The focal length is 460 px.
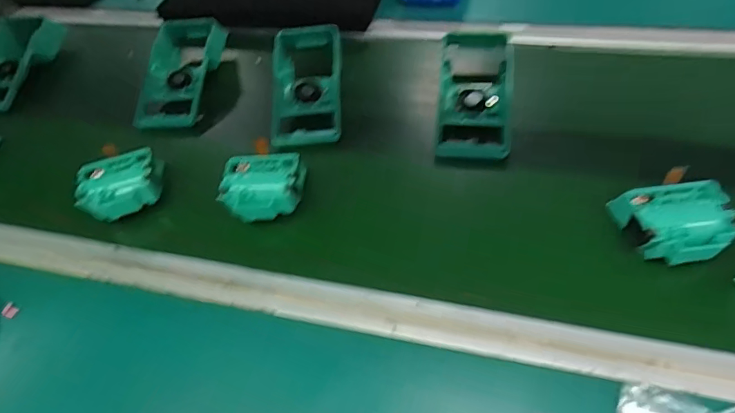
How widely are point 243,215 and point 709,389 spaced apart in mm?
405

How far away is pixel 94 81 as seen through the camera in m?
0.82

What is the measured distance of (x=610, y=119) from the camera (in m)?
0.73

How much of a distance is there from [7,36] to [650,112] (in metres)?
0.94

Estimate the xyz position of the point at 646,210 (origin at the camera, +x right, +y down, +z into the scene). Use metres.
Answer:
(0.235, 0.004, 0.388)

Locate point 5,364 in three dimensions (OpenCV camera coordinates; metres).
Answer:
(-0.316, 0.138, 0.402)

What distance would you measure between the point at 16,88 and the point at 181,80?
0.802 feet

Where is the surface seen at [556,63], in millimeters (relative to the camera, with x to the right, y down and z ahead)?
(290, -220, 708)

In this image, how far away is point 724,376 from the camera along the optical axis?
0.34 m

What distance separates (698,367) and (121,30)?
0.93 metres

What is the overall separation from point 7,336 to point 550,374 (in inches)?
18.17

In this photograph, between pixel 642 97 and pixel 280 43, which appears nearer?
pixel 280 43

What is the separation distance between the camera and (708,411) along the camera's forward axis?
0.32 metres

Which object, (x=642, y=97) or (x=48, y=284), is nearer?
(x=48, y=284)

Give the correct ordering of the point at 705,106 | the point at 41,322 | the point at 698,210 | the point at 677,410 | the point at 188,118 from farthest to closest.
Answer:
the point at 705,106 > the point at 188,118 > the point at 41,322 > the point at 698,210 > the point at 677,410

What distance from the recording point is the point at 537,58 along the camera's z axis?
2.326ft

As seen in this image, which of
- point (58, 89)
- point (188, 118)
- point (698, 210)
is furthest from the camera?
point (58, 89)

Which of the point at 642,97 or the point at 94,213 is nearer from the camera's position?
the point at 94,213

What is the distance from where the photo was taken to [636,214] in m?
0.39

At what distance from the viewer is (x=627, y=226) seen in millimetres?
408

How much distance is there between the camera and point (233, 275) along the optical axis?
1.423 feet

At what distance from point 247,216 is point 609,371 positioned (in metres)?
0.34

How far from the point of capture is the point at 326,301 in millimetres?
409
